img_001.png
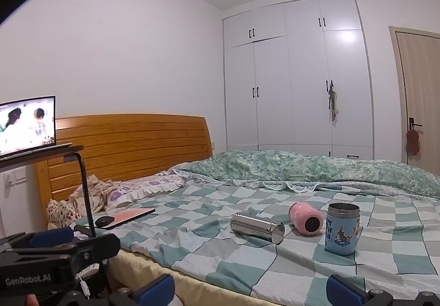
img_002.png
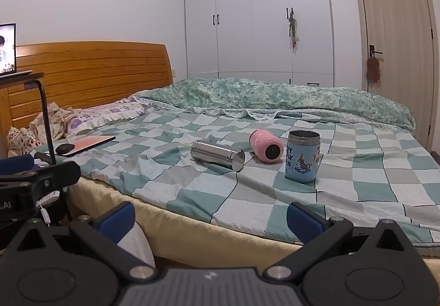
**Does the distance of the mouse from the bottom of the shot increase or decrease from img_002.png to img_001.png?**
decrease

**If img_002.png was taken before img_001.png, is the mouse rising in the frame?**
no

